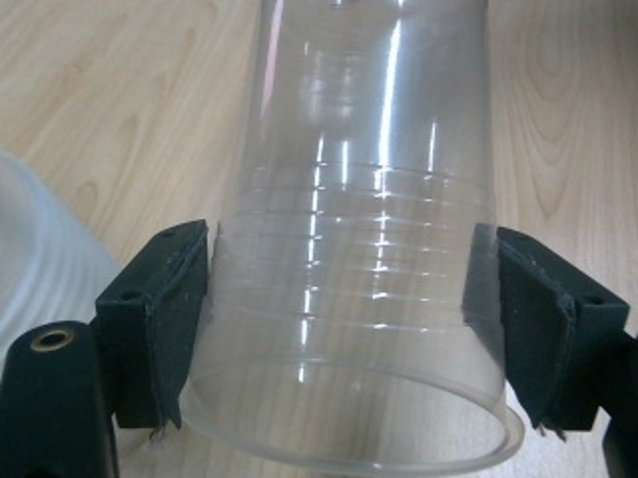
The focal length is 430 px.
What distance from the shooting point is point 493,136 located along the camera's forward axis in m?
0.223

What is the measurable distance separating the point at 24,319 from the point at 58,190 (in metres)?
0.154

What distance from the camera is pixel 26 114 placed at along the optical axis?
0.254 metres

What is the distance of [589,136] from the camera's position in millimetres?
219

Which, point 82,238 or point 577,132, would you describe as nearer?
point 82,238

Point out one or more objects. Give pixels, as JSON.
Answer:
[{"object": "clear cup", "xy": [365, 247]}]

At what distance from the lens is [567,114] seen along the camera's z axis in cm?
22.7

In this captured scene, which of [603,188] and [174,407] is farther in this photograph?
[603,188]

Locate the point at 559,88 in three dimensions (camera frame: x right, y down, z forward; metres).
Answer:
(0.129, -0.081, 0.237)

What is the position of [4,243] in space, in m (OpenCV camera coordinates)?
(-0.067, 0.001, 0.089)

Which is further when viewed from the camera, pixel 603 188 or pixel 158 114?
pixel 158 114

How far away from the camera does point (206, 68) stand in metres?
0.265

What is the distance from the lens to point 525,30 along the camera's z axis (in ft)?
0.867

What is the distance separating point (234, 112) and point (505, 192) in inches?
5.83

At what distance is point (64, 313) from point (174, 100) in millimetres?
180

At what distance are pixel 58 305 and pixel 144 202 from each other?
0.391 feet

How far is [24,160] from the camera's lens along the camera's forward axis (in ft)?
0.766

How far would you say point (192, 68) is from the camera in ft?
0.873
